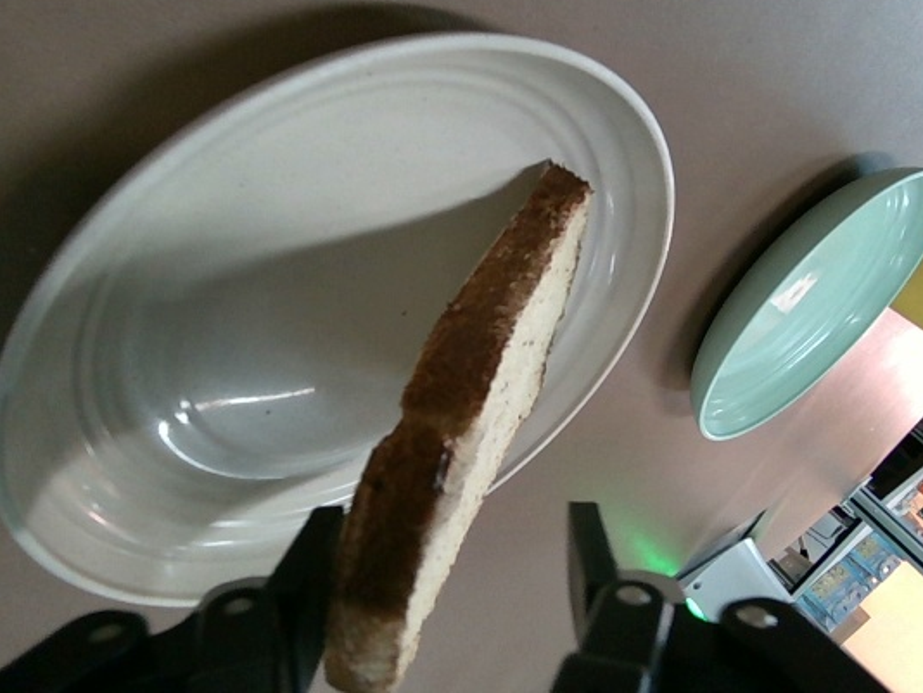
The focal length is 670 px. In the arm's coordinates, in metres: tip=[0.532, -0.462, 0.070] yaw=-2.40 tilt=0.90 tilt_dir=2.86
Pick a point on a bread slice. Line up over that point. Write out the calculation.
Bread slice: at (474, 386)
Where the gripper would land: (345, 362)
Error right in the image ≈ 0.012 m
Error up in the image ≈ 0.044 m (as if seen from straight overhead; perspective puts the point's pixel below the landing spot)
Image right, in the arm's axes = (cos(yaw), sin(yaw)) = (cos(-2.40), sin(-2.40)) = (-0.737, -0.675)
Image up, in the arm's axes = (-sin(yaw), cos(yaw)) = (0.675, -0.737)
Move = error right × image right + error up × image up = 0.012 × (-0.737, -0.675) + 0.044 × (0.675, -0.737) = (0.021, -0.041) m
New position = tip + move = (0.532, -0.462) + (0.021, -0.041) = (0.553, -0.503) m
Length of the move = √(0.021² + (-0.041)²) = 0.046 m
Lined up before the move (within 0.02 m)? 0.046 ≥ 0.02, so no
